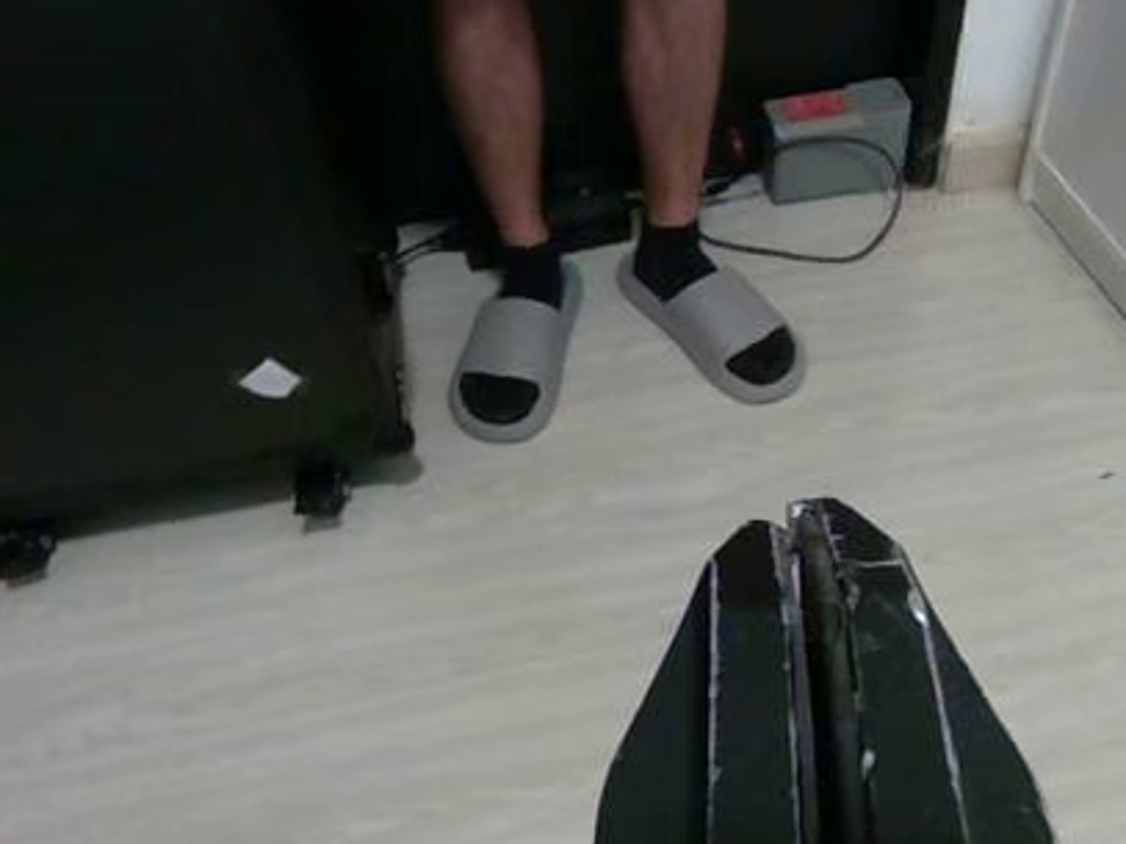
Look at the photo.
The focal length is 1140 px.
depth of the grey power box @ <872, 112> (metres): 1.30
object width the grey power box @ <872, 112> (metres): 0.16
